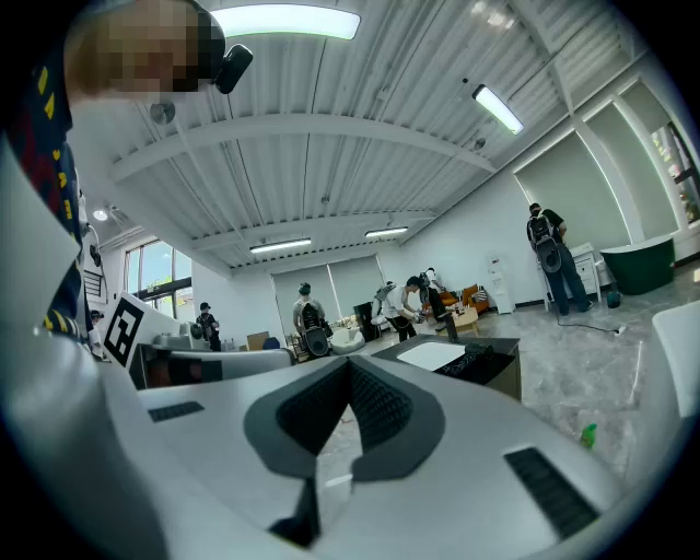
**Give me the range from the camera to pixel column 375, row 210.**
3.63 m

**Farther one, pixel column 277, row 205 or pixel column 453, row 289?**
Pixel column 453, row 289

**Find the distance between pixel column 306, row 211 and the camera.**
2.97 m

